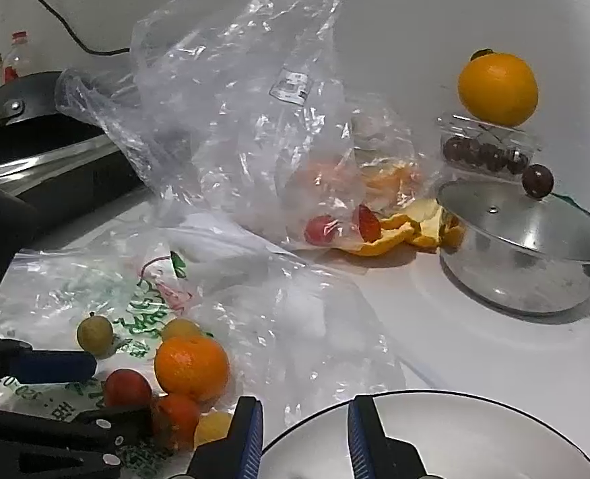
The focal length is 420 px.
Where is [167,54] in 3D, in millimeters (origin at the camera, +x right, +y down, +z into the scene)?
(-105, -158, 312)

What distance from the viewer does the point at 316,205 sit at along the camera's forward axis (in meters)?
0.35

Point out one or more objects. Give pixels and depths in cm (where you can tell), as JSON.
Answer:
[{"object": "lidded steel pot", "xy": [527, 254], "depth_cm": 26.2}, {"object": "pan", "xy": [42, 142], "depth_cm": 40.3}, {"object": "white plate", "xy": [581, 465], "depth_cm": 13.3}, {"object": "crumpled clear bag", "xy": [244, 128]}, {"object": "orange", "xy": [499, 89], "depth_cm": 39.3}]

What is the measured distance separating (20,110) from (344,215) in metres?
0.44

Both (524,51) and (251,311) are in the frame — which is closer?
(251,311)

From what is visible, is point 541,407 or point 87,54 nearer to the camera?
point 541,407

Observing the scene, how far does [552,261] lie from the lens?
254 mm

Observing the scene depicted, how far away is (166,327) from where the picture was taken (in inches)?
9.44

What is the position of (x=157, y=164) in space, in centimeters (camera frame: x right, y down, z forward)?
(-14.1, -8.1, 41.2)

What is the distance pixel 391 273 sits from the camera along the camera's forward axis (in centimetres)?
34.4

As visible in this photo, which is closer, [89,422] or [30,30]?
[89,422]

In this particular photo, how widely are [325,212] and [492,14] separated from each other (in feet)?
1.30

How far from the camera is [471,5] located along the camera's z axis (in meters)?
0.47

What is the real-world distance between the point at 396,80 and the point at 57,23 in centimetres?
66.4

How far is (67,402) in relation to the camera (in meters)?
0.20

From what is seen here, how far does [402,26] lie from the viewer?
0.51 m

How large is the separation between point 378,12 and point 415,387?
50.3 cm

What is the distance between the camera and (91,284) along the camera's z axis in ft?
0.96
